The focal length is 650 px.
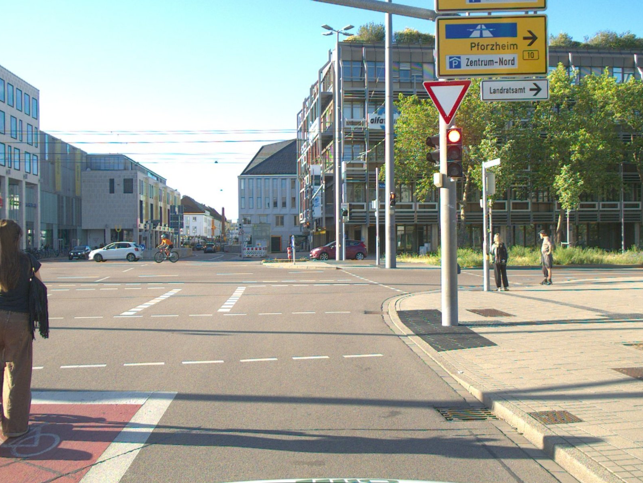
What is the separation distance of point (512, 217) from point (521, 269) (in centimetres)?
4194

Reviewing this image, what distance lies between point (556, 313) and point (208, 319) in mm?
6658

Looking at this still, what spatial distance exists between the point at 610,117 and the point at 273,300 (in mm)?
58892

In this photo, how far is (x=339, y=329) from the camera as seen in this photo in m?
10.9

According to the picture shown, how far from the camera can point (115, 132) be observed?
33078 millimetres

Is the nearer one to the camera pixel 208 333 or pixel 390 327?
pixel 208 333

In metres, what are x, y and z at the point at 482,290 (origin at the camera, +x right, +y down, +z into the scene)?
(4.59, 1.32, 18.62)

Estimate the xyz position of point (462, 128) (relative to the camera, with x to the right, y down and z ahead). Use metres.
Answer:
(12.41, -9.50, 57.17)

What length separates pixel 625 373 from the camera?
7.01m

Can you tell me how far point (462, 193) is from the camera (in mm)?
67284

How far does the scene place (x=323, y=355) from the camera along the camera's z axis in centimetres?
847

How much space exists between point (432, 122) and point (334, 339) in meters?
54.3

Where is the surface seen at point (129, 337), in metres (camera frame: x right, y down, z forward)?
(-2.89, 1.39, 9.76)

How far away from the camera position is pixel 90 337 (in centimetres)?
972

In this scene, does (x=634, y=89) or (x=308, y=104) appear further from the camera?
(x=308, y=104)

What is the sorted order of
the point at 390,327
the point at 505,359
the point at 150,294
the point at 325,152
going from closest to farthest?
the point at 505,359, the point at 390,327, the point at 150,294, the point at 325,152

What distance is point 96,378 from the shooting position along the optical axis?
23.0 feet

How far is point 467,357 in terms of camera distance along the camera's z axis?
326 inches

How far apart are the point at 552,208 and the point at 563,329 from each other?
6310 centimetres

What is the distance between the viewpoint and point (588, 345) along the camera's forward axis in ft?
28.4

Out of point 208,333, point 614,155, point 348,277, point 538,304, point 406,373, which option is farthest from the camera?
point 614,155

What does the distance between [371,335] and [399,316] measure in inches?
103

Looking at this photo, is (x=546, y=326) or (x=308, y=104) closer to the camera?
(x=546, y=326)
